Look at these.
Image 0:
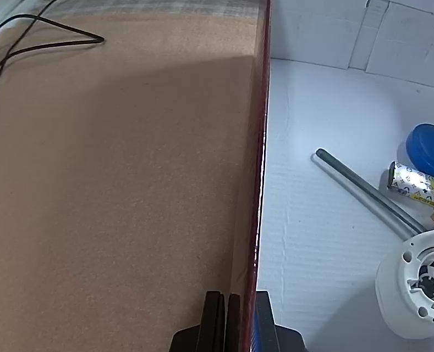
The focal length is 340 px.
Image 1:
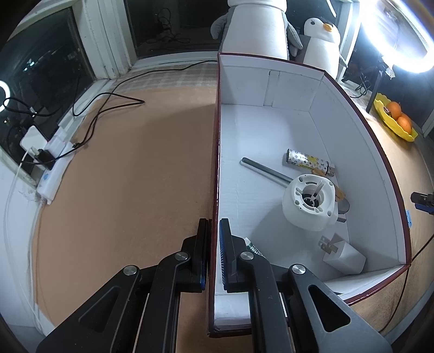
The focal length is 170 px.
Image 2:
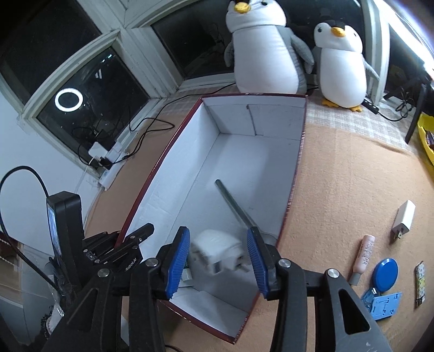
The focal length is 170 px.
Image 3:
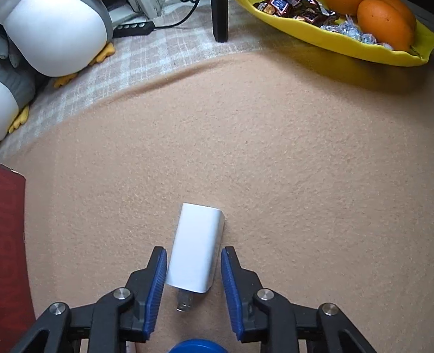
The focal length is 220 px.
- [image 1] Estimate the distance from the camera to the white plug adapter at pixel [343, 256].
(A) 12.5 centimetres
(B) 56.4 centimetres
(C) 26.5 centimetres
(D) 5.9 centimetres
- A
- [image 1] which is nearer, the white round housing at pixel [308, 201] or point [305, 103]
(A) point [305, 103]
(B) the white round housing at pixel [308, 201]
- B
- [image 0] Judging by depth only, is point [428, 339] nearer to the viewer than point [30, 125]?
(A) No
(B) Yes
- B
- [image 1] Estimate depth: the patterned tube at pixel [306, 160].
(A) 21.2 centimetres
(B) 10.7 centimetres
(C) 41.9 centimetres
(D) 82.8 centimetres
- A
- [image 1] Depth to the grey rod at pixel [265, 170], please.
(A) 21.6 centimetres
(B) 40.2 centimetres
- A
